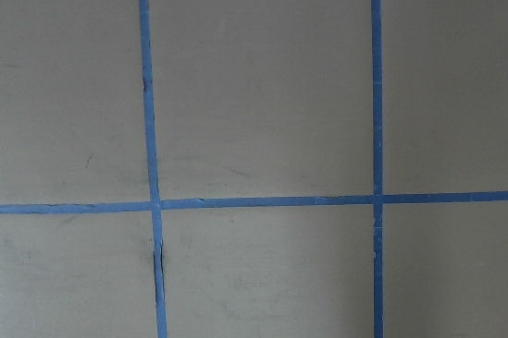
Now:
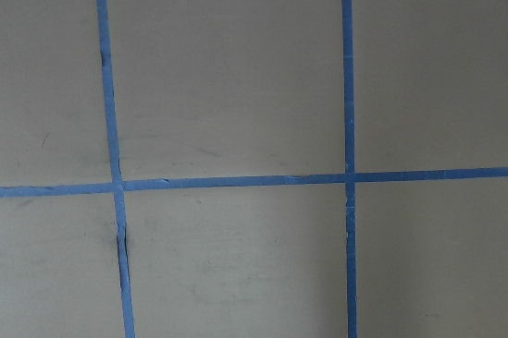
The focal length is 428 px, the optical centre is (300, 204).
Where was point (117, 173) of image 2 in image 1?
[156, 192]
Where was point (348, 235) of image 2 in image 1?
[375, 254]
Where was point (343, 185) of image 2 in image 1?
[371, 206]
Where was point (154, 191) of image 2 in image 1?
[189, 210]
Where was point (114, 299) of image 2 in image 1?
[149, 313]
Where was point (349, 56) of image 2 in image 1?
[378, 82]
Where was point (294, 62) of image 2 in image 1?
[325, 88]
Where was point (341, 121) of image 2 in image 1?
[370, 144]
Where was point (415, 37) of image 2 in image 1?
[443, 64]
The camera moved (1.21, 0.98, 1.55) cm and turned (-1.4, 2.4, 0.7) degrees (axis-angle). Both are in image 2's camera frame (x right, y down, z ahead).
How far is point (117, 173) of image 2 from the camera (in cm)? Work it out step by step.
In image 1: (156, 192)
Lens distortion: small
Corrected for the turn = (156, 192) rotated by (1.4, -2.4, -0.7) degrees = (135, 183)
Disparity in x = 135 - 117 = 18 px
Pixels from centre = 135 - 300 = -165 px
Depth = (focal length · move right - pixels from centre · move ahead) / disparity = (428 · 1.21 - (-165) · 1.55) / 18 = (517.88 - (-255.75)) / 18 = 773.63 / 18 = 43.0 cm
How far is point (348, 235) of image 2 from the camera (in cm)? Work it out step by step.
In image 1: (375, 254)
Lens distortion: small
Corrected for the turn = (375, 254) rotated by (1.4, -2.4, -0.7) degrees = (357, 242)
Disparity in x = 357 - 348 = 9 px, too small to triangulate
Depth ≈ 45.1 cm
